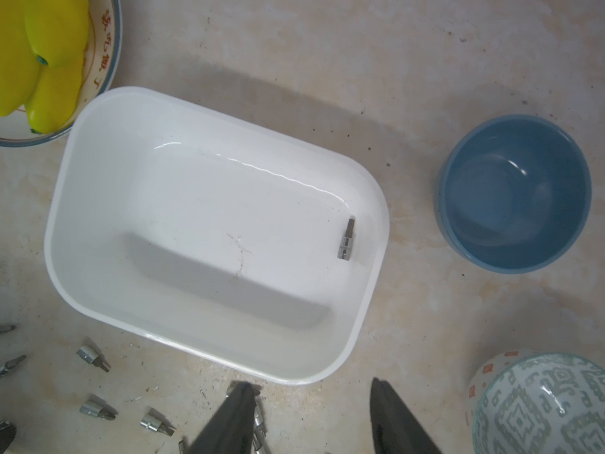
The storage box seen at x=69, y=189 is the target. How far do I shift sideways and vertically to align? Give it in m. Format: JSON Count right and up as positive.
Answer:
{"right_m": -0.182, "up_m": 0.034}
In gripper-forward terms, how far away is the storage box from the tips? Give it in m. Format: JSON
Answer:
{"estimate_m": 0.118}
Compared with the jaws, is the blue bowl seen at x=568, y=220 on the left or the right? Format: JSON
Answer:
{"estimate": "right"}
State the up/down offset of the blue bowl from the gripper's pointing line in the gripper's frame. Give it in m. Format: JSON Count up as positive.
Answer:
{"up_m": 0.008}
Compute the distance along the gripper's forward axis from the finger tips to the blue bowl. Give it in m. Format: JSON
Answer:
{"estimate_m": 0.130}
